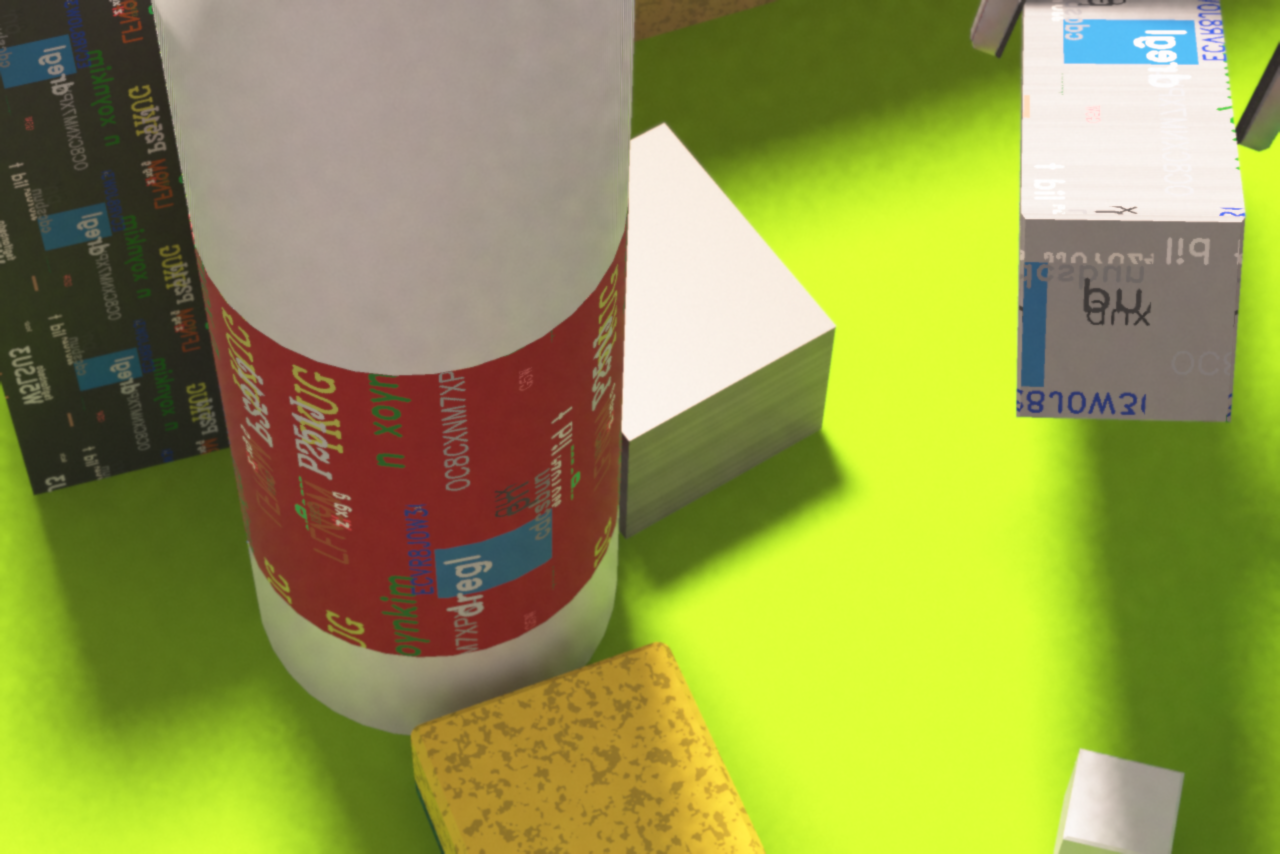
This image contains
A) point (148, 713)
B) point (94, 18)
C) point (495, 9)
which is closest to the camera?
point (495, 9)

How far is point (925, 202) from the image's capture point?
0.789m

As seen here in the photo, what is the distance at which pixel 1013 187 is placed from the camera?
0.792m

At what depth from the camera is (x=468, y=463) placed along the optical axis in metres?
0.600

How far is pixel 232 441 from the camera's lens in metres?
0.641

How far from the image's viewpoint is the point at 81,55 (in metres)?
0.606

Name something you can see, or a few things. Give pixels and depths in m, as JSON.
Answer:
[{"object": "box", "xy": [1127, 213], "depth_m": 0.558}]

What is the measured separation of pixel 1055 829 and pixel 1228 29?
253mm

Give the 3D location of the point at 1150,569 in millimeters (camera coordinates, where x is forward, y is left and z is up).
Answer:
(730, -126, -35)

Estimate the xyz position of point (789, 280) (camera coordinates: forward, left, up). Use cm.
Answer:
(71.8, -3.6, 3.6)

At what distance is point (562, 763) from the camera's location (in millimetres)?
664

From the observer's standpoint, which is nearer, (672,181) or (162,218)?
(162,218)

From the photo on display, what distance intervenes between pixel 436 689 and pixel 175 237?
0.119 metres

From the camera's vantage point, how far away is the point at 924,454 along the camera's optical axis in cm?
74.6

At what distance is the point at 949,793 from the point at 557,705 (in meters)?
0.097

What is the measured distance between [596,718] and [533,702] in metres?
0.015

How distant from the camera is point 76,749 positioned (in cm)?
69.7

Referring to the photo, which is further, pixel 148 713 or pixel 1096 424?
pixel 1096 424
